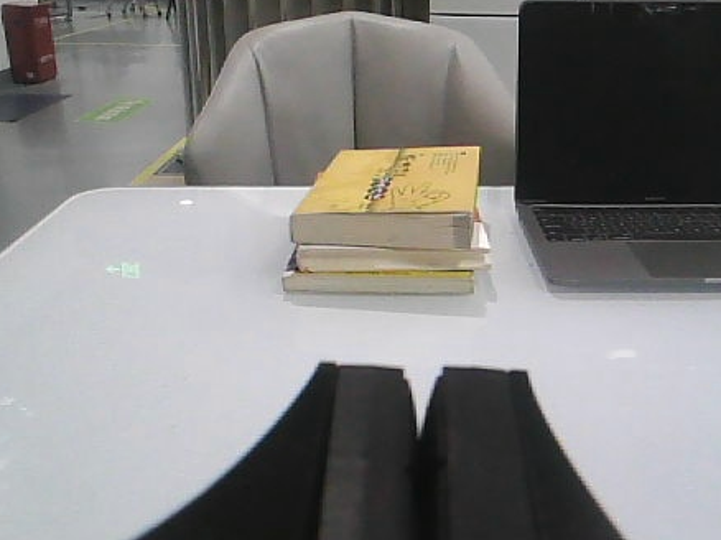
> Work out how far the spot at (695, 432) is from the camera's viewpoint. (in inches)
18.1 inches
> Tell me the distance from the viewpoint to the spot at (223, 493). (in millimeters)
84 millimeters
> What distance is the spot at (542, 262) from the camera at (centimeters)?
67.8 centimeters
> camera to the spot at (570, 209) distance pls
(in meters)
0.805 meters
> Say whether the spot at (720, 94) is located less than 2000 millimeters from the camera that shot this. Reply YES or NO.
YES
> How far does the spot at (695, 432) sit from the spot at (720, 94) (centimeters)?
46.7 centimeters
